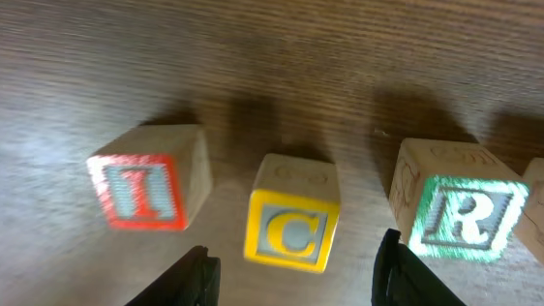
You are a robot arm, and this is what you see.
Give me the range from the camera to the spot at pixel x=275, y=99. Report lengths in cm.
12.0 centimeters
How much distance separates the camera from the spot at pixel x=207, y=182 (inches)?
5.2 inches
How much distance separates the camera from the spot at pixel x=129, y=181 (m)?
0.107 meters
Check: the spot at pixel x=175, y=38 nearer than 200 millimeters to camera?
yes
